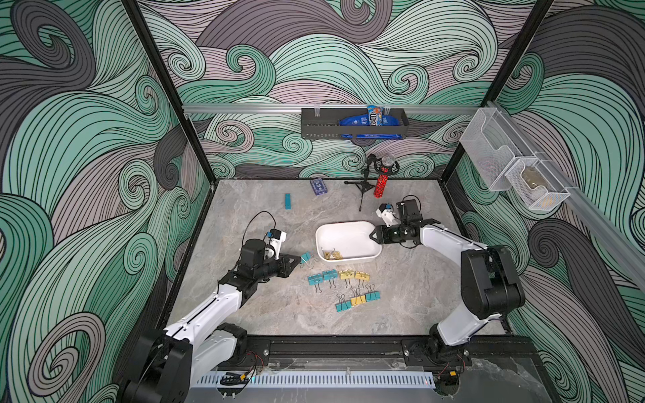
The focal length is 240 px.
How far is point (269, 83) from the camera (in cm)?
91.9
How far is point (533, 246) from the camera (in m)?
0.769
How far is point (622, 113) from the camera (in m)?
0.543
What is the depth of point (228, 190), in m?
1.189
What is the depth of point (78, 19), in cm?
58.1
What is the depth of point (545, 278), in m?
0.728
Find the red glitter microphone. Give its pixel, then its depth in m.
(389, 159), 0.922 m
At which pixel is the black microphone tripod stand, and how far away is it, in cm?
(371, 164), 102.5 cm
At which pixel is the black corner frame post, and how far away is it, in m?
(541, 8), 0.716 m
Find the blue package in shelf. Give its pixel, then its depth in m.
(363, 119), 0.938 m
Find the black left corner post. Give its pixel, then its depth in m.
(131, 6), 0.713 m
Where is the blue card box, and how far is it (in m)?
(319, 187), 1.180 m
